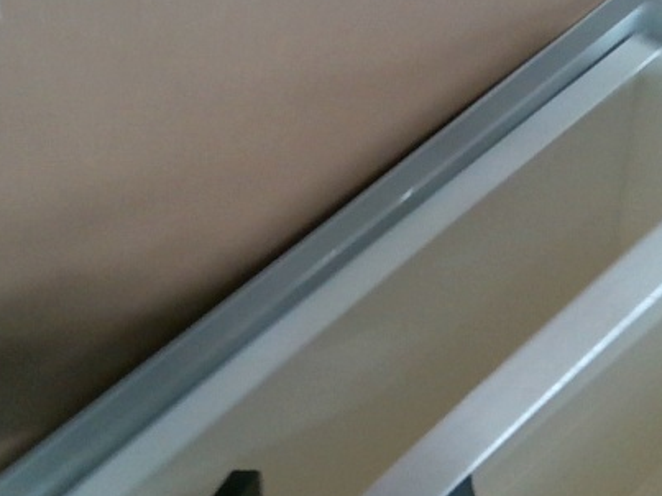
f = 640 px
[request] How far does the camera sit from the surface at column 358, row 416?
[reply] It's roughly 22.8 cm from the lens.
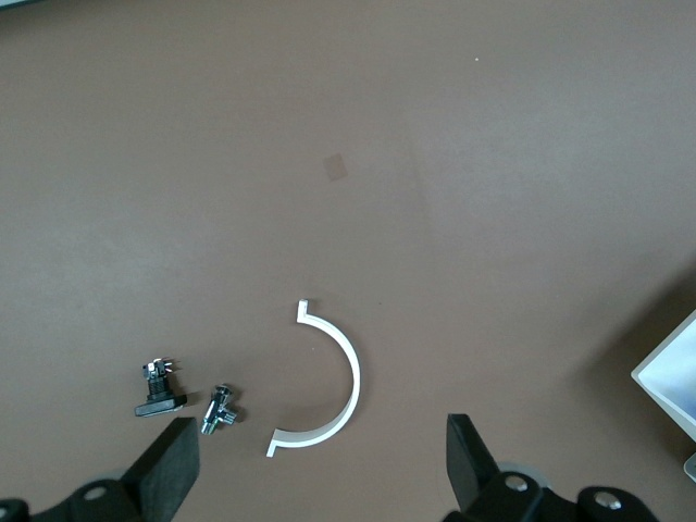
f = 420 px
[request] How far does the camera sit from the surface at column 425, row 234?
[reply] It's roughly 51.3 cm from the lens.
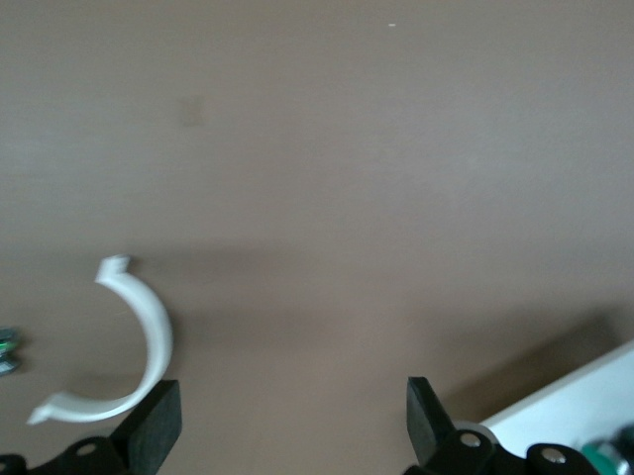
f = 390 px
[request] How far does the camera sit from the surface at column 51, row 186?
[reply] It's roughly 38.8 cm from the lens.
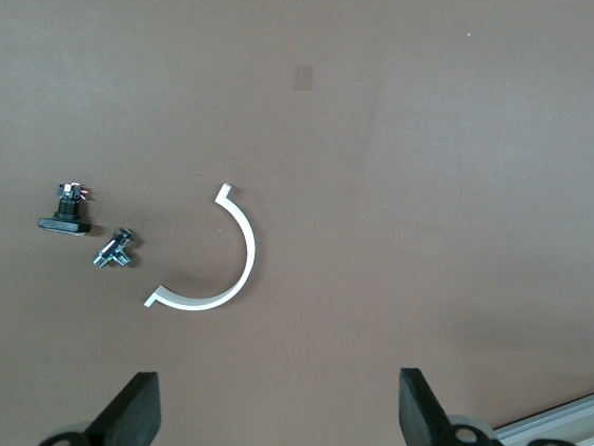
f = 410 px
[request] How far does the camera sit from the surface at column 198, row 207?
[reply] It's roughly 54.0 cm from the lens.
